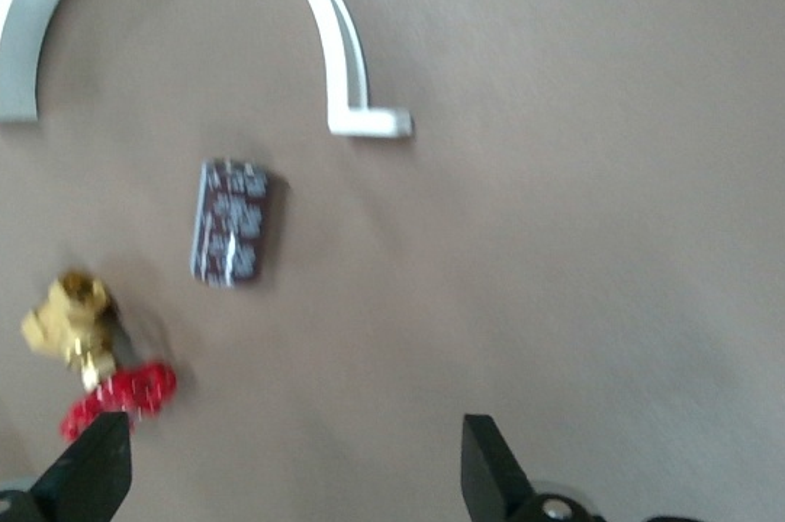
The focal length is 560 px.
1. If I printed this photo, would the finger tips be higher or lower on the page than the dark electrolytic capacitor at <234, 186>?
The finger tips are lower in the photo.
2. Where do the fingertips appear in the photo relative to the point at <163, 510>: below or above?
In the photo, the fingertips are above the point at <163, 510>.
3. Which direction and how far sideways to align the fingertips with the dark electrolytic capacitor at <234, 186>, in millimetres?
About 27 millimetres left.
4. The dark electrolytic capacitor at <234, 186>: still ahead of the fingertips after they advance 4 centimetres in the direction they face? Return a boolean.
true
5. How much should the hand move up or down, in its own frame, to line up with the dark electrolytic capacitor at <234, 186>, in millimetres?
It's 75 millimetres up.
